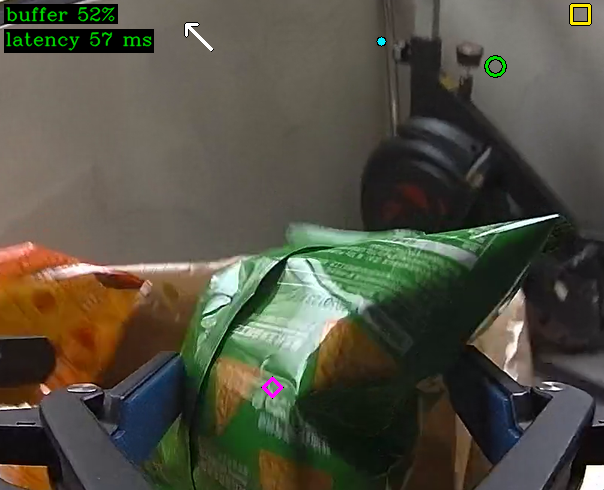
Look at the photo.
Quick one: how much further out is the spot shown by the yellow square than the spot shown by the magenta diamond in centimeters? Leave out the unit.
86.2
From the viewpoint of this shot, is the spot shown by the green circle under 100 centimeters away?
No.
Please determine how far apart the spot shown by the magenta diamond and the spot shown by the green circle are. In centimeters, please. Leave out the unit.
128.9
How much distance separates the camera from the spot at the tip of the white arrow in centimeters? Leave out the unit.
115.2
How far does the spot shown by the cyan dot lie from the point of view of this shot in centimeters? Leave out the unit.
142.0
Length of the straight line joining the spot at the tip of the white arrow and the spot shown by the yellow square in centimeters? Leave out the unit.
83.6
